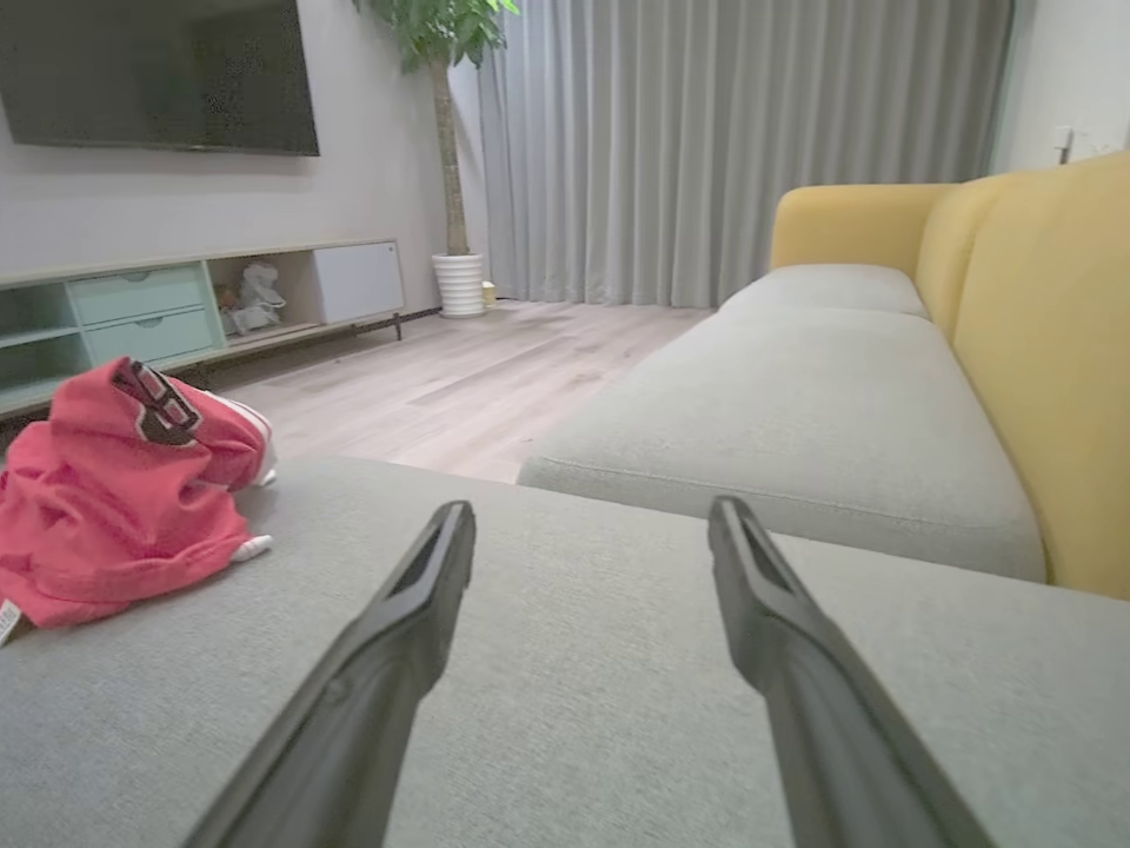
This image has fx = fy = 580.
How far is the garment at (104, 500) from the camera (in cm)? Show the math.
True size ≈ 15.5 cm
Endpoints: (62, 385), (142, 601)
Apparent size = √((142 − 62)² + (601 − 385)²) = 230 px
Distance from the camera = focal length × true size / apparent size = 580 × 15.5 / 230 = 39.1 cm
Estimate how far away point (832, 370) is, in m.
0.867
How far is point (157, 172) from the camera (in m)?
2.185
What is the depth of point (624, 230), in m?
3.799
